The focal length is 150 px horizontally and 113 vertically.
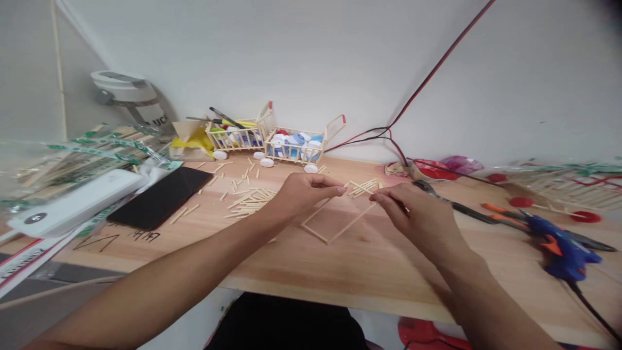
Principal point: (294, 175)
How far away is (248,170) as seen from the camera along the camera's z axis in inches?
14.55

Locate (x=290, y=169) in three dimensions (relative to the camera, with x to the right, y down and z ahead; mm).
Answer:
(-11, -19, 386)

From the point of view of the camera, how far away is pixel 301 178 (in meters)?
0.225

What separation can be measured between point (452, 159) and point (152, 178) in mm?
691

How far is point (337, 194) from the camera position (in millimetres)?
236

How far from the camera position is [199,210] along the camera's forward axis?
0.910 feet

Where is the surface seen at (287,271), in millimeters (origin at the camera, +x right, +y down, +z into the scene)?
(-11, 181, 218)

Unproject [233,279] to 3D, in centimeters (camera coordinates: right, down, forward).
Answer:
(-8.1, 18.3, 20.4)

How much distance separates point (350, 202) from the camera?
328mm

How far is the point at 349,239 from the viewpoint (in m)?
0.262

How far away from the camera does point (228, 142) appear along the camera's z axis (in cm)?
35.5

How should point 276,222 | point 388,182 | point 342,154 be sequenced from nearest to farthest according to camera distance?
point 276,222 < point 388,182 < point 342,154

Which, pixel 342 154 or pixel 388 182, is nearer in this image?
pixel 388 182

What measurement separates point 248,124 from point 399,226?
0.368 metres

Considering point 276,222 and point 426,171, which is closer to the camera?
point 276,222

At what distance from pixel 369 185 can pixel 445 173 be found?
201 millimetres

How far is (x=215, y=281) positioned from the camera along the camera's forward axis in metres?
0.174

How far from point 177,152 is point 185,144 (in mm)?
30

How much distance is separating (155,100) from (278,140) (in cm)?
30.2

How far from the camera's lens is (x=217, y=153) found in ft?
1.224

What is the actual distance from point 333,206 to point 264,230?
172 mm

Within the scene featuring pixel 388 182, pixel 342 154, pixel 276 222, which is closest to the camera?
pixel 276 222
